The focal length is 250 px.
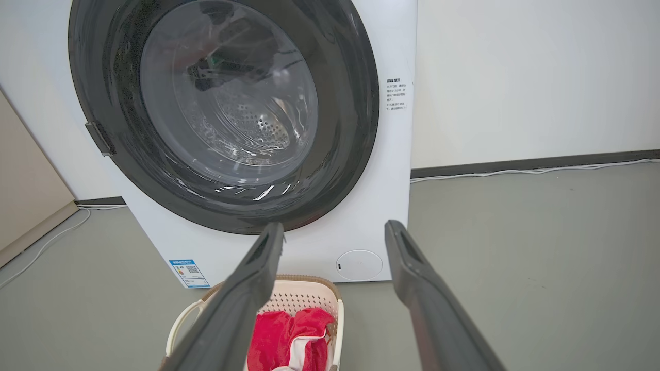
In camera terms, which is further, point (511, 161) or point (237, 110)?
point (511, 161)

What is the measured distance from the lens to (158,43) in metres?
0.399

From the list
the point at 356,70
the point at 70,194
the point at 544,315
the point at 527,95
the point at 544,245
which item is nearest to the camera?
the point at 356,70

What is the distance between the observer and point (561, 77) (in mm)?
892

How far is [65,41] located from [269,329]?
0.643 meters

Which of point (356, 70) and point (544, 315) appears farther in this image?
point (544, 315)

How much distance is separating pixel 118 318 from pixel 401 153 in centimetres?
88.0

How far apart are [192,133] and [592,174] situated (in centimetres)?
138.4

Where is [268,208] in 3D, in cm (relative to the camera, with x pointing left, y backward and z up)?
(12.5, -52.2, -0.7)

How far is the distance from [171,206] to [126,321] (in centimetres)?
43.9

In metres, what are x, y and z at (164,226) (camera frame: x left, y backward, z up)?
(0.390, -0.599, -0.050)

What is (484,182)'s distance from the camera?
40.74 inches

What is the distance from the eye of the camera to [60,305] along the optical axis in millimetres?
778

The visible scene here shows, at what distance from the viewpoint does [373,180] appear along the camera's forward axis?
1.649ft

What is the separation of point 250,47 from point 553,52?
1051 millimetres

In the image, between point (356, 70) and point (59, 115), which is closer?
point (356, 70)

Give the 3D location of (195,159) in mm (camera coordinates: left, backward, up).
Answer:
(273, -516, 93)

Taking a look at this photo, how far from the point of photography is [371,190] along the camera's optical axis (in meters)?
0.515

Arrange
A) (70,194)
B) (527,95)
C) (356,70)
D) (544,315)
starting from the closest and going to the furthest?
(356,70), (544,315), (527,95), (70,194)

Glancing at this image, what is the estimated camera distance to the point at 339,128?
0.434 m

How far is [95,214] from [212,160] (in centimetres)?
125.1

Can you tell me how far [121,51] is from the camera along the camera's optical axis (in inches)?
15.20

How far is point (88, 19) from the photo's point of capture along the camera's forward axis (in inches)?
13.85
